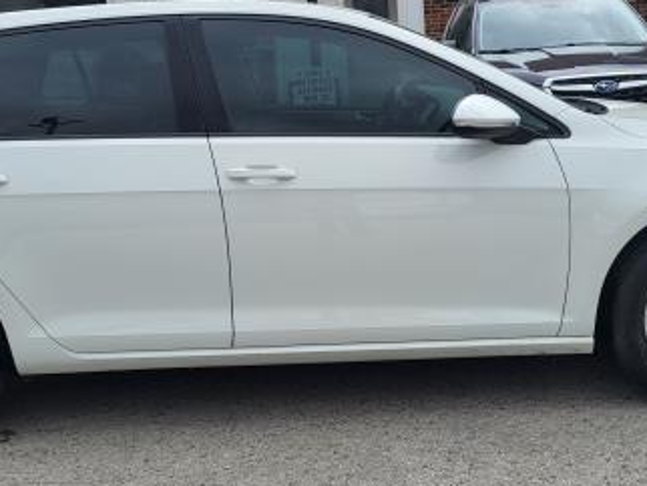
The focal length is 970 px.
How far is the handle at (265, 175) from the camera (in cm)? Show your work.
Endpoints: (224, 174), (296, 173)
Real size ~ 22.6 cm
Size in the image = sqrt((296 - 224)**2 + (174 - 173)**2) = 72 px
Distance from the camera = focal length * real size / size in the image = 970 * 22.6 / 72 = 304.5 cm
